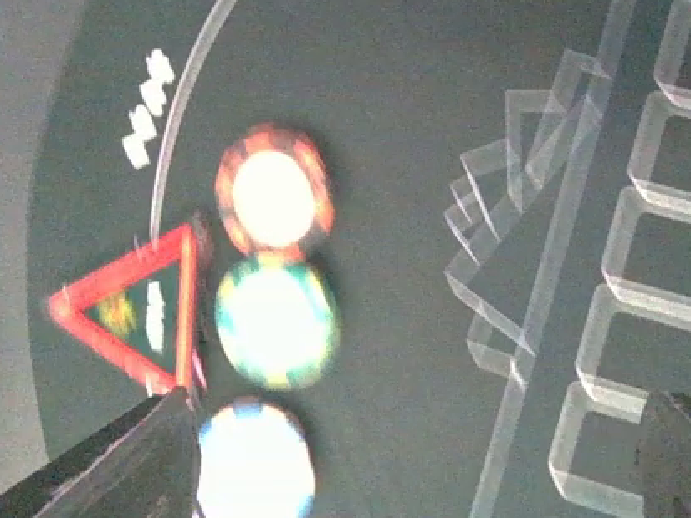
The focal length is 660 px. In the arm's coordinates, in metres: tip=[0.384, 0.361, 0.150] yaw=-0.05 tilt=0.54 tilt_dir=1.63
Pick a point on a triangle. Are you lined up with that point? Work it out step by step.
Triangle: at (141, 308)
Spot straight below the gripper: (441, 326)
Offset right in the picture ~ -0.107 m
Offset up in the picture ~ 0.007 m
Picture right, in the arm's axes = (cos(yaw), sin(yaw)) = (cos(-0.05), sin(-0.05)) = (0.999, -0.050)
Picture up, in the arm's axes = (-sin(yaw), cos(yaw)) = (0.050, 0.999)
Move = offset right * picture right + offset up * picture up = -0.107 * (0.999, -0.050) + 0.007 * (0.050, 0.999) = (-0.107, 0.012) m
Goal = tip + move = (0.384, 0.361) + (-0.107, 0.012) = (0.277, 0.373) m
Length of the move = sqrt((-0.107)**2 + 0.012**2) = 0.108 m
Lined up (within 0.02 m)? 0.108 >= 0.02, so no
